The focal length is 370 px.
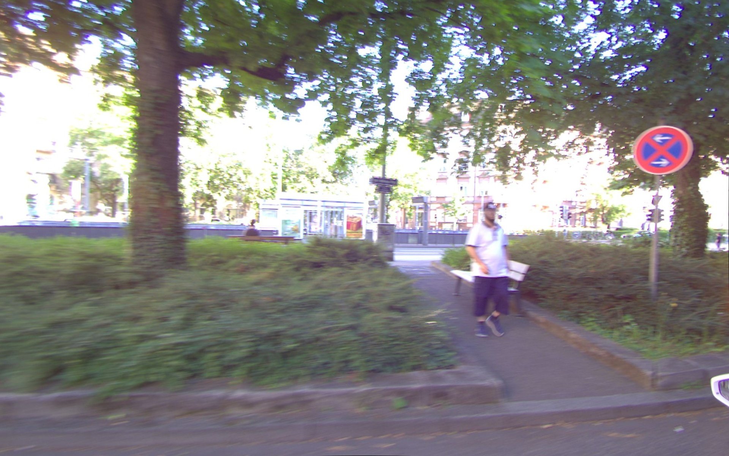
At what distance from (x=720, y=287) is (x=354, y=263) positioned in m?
5.38

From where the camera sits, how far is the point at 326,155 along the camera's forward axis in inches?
1661

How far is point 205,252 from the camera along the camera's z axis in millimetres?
7830

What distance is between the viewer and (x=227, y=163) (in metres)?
37.2

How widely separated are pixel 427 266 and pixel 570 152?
7.94 m

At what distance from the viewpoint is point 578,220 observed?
59.2 meters

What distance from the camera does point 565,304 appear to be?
5.48m

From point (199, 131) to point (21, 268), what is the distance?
21.6 ft

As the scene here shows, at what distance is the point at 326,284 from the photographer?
5.20 m

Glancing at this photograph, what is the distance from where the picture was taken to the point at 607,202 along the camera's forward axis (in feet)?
179

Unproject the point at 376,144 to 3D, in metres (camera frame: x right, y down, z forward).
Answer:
(0.24, -2.14, 9.61)

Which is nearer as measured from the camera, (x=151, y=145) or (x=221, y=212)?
(x=151, y=145)

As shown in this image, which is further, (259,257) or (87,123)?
(87,123)

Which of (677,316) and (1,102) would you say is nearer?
(677,316)

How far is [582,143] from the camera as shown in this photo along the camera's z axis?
13.4 meters

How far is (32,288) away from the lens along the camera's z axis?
432 centimetres

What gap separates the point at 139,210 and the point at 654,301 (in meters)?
7.09

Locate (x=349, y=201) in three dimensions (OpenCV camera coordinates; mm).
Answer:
(-1116, -1697, 22926)

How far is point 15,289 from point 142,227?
1482 millimetres

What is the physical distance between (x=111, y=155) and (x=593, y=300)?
1517 inches

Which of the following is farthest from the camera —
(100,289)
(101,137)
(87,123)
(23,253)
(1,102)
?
(87,123)

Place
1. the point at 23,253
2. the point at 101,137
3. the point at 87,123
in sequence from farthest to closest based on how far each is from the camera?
the point at 87,123 → the point at 101,137 → the point at 23,253

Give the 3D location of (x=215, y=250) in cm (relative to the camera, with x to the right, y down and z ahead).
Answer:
(-341, 42, 840)
